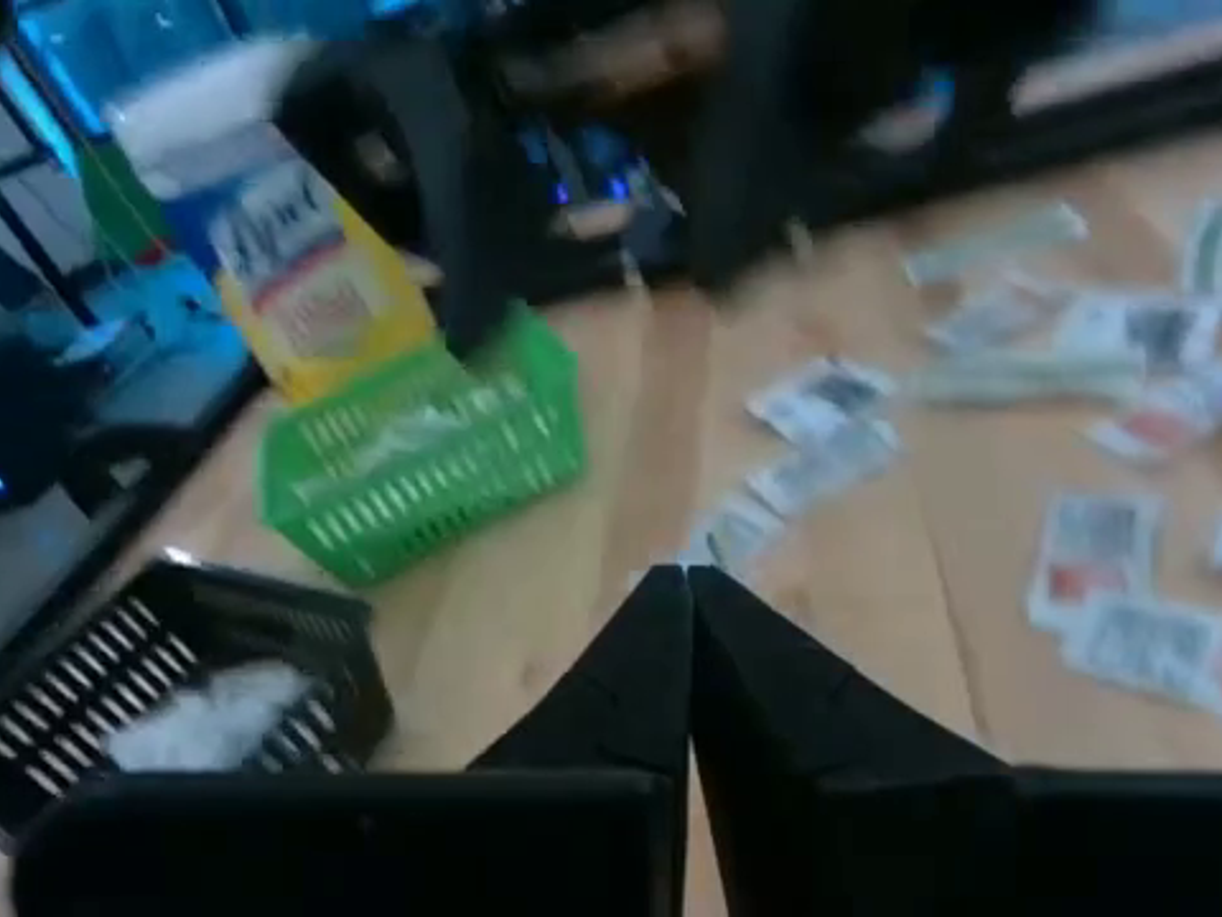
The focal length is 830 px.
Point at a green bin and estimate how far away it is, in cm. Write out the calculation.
Location: (367, 508)
Endpoints: (275, 526), (576, 375)
Span in the image = √((576 − 275)² + (526 − 375)²) = 337 px
True span ≈ 14.2 cm
Depth = focal length × true span ÷ span in the image = 830 × 14.2 ÷ 337 = 35.0 cm
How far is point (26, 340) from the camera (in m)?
3.284
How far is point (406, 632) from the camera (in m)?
0.348
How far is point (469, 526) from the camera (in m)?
0.386
